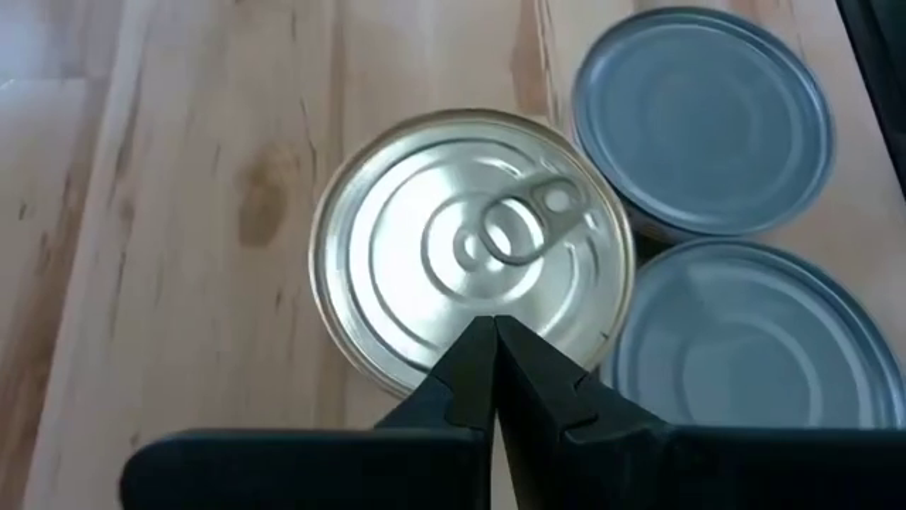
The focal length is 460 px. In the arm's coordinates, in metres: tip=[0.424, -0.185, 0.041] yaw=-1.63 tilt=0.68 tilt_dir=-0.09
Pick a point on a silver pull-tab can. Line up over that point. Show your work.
Silver pull-tab can: pixel (474, 242)
Spot straight below the gripper: (483, 360)
Offset right in the image ≈ -0.005 m
Offset up in the image ≈ 0.025 m
Image right, in the arm's axes = (cos(yaw), sin(yaw)) = (cos(-1.63), sin(-1.63)) = (-0.059, -0.998)
Image up, in the arm's axes = (-sin(yaw), cos(yaw)) = (0.998, -0.059)
Move = offset right × image right + offset up × image up = -0.005 × (-0.059, -0.998) + 0.025 × (0.998, -0.059) = (0.025, 0.004) m
New position = tip + move = (0.424, -0.185) + (0.025, 0.004) = (0.449, -0.181) m
Distance to move = √(0.025² + 0.004²) = 0.025 m
Lined up already (within 0.02 m)? 0.025 ≥ 0.02, so no
